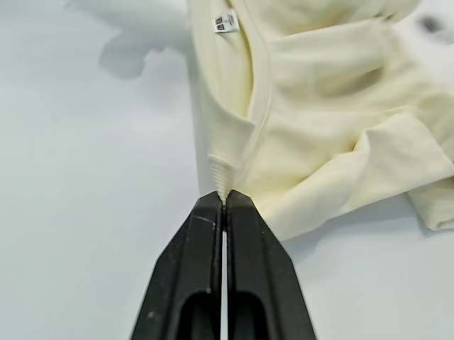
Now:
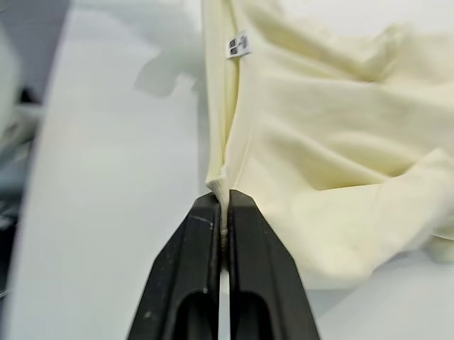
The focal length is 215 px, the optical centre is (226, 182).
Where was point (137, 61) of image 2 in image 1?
[60, 30]
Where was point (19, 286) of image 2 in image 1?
out of view
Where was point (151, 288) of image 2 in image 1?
on the gripper
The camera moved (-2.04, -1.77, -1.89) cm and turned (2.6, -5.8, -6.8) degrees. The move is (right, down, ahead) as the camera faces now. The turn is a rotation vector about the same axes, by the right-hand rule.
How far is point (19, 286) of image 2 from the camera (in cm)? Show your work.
Same point in image 1: out of view, so can't triangulate
Depth ≈ 15.4 cm
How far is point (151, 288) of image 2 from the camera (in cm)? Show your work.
Same point in image 1: it moves with the camera, so can't triangulate
Depth ≈ 5.8 cm
